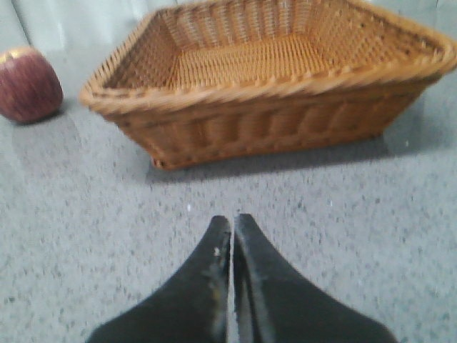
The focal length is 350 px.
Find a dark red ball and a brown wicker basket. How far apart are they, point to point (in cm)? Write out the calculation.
Dark red ball: at (28, 84), depth ~ 33.9 cm
Brown wicker basket: at (271, 107), depth ~ 21.1 cm
Offset across the image ~ 22.1 cm
Depth offset = 33.9 - 21.1 = 12.8 cm
Total distance = sqrt(offset across the image**2 + depth offset**2) = sqrt(22.1**2 + 12.8**2) = 25.5 cm
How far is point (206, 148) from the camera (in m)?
0.245
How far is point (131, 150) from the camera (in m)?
0.296
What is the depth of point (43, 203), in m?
0.246
